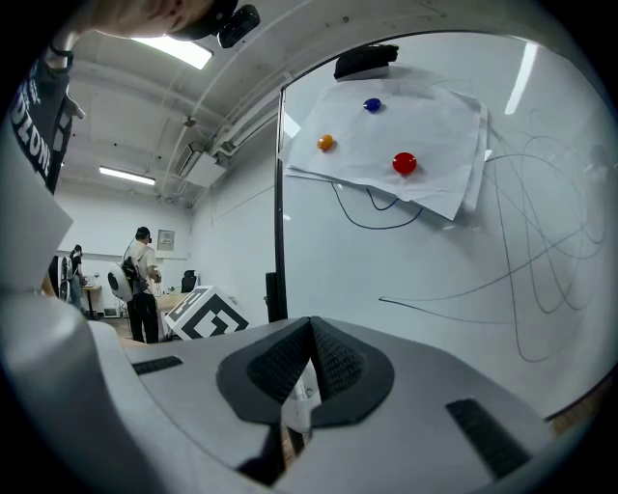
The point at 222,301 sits 139 millimeters from the camera.
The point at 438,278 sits 129 millimeters from the camera.
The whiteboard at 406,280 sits 149 millimeters from the camera.
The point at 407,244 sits 151 millimeters from the camera.
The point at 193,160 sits 1924 millimeters from the camera.
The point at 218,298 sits 138 millimeters from the camera.
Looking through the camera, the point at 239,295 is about 1987 millimeters away.
